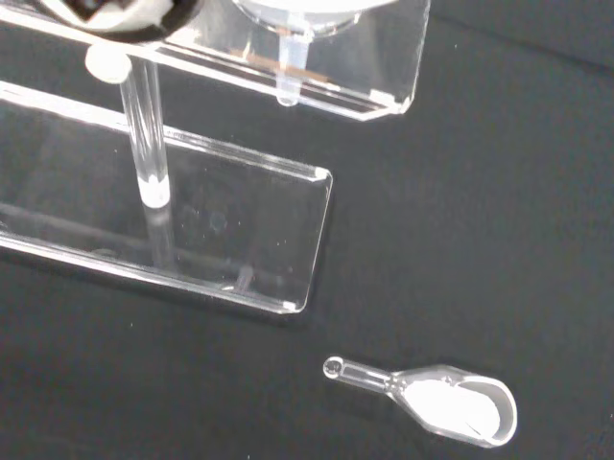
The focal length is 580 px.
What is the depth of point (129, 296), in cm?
32.0
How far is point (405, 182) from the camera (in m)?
0.39
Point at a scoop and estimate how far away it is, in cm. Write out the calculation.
Location: (459, 404)
Edges: (323, 365), (516, 421)
Span in the image = √((516 - 323)² + (421 - 365)²) = 201 px
Physical span ≈ 10.7 cm
Distance = focal length × physical span / span in the image = 580 × 10.7 / 201 = 30.9 cm
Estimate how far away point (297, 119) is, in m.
0.39
